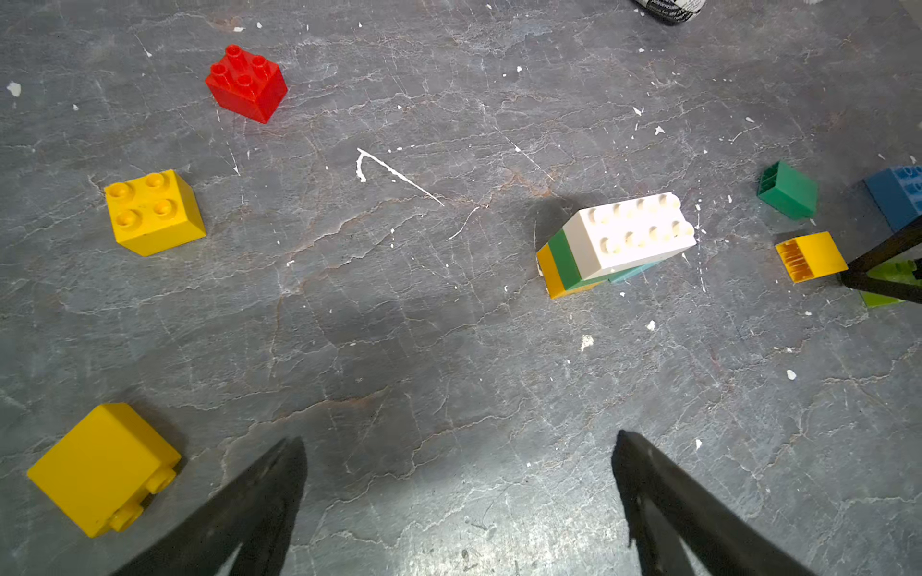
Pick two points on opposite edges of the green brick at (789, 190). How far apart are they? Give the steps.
Physical span ≈ 3.5 cm
Edge pixels: (778, 210), (801, 173)
Span in pixels = sqrt((801 - 778)^2 + (210 - 173)^2) = 44 px
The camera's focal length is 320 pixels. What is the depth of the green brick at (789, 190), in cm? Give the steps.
Depth = focal length * physical span / span in pixels = 320 * 3.5 / 44 = 25.5 cm
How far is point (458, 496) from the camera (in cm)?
17.0
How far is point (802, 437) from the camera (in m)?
0.218
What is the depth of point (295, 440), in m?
0.093
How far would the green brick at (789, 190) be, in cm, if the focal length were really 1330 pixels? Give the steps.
Depth = focal length * physical span / span in pixels = 1330 * 3.5 / 44 = 105.8 cm
